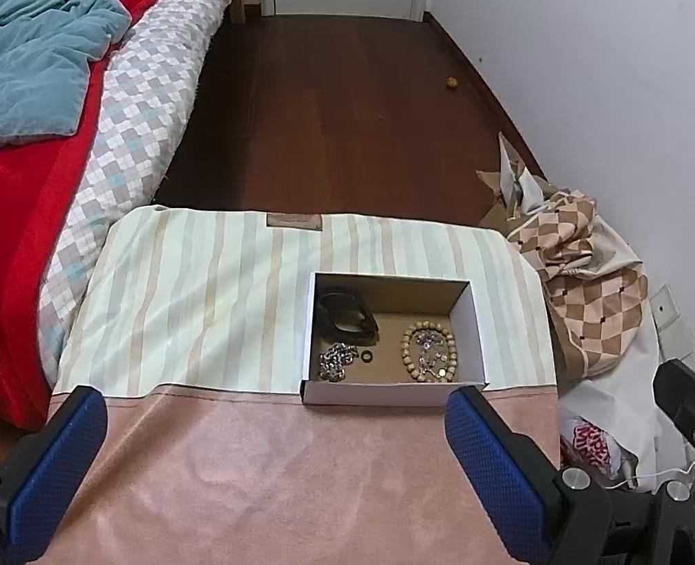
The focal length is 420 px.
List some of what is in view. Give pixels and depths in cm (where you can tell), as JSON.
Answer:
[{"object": "shallow white cardboard box", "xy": [474, 329], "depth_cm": 43.3}, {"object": "wooden bead bracelet", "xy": [428, 352]}, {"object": "cloth-covered table", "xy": [201, 487], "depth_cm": 36.2}, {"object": "black bangle", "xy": [344, 314]}, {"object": "small dark ring", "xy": [366, 355]}]

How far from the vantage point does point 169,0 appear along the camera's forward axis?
3.213 ft

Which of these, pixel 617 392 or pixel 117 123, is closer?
pixel 117 123

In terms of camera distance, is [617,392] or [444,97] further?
[444,97]

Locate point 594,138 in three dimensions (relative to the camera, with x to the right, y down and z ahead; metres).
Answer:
(0.726, -0.392, 1.006)

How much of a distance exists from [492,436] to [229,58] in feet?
6.482

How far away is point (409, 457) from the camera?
410 millimetres

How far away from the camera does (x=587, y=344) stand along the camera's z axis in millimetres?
773

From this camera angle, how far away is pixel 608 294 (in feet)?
2.688

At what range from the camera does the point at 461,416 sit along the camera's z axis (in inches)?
4.32

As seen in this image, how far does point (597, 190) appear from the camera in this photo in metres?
1.026

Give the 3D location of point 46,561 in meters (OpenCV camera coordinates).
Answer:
(-0.287, 0.296, 0.275)

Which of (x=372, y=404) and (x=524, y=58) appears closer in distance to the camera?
(x=372, y=404)

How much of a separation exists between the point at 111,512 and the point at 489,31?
6.324 ft

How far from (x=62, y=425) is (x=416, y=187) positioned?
1.300 metres

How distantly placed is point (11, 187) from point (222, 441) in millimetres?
489

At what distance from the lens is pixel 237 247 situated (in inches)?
20.52

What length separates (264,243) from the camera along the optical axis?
530 mm
